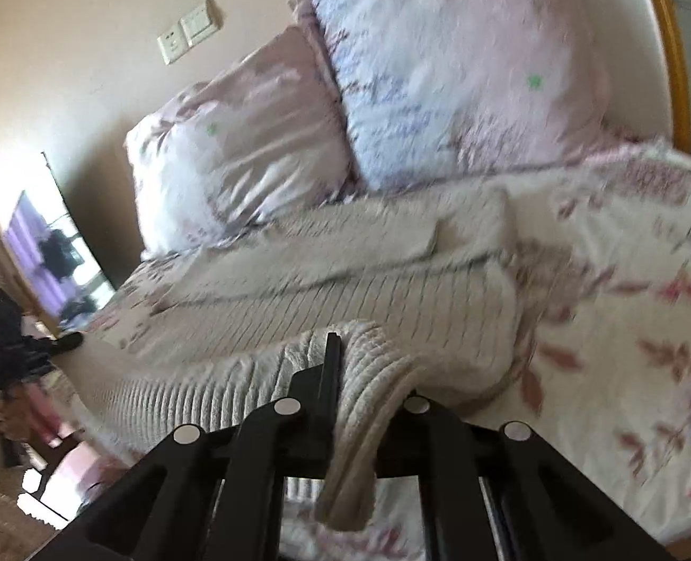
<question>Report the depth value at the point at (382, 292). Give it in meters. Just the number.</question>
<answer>0.297</answer>
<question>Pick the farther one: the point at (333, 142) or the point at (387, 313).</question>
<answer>point at (333, 142)</answer>
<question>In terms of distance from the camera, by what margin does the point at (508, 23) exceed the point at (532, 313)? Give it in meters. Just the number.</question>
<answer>0.089</answer>
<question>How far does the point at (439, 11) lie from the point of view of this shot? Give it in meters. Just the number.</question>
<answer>0.334</answer>
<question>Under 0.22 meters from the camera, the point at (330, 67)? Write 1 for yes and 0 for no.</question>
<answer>0</answer>
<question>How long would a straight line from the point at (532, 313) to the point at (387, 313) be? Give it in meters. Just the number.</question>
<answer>0.119</answer>
